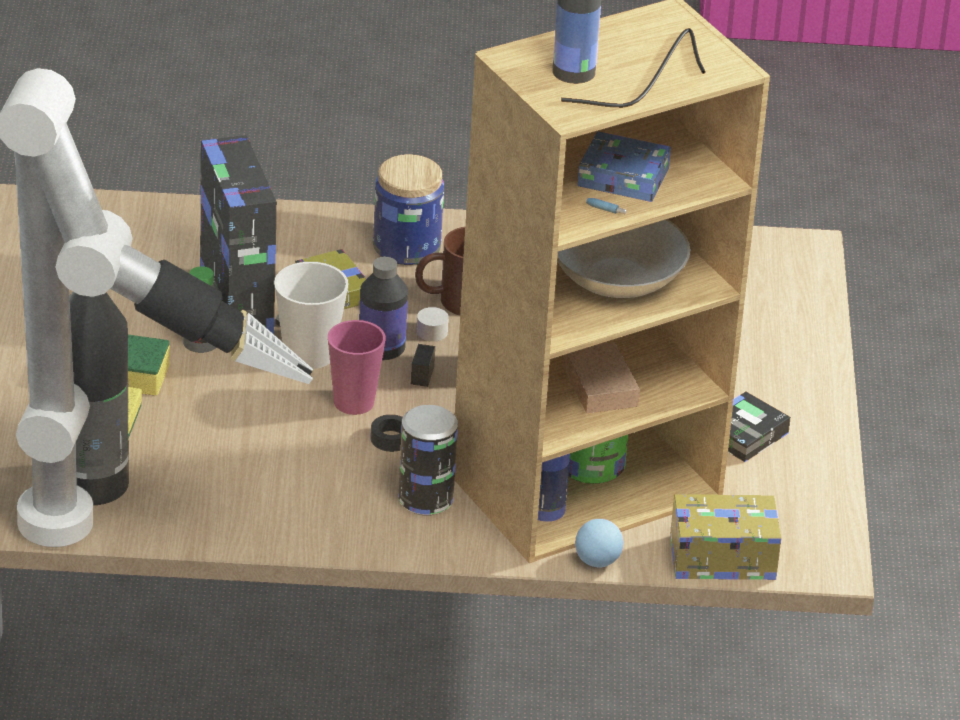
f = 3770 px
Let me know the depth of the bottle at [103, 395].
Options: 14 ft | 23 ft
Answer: 14 ft
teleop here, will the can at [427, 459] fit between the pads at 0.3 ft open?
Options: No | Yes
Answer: Yes
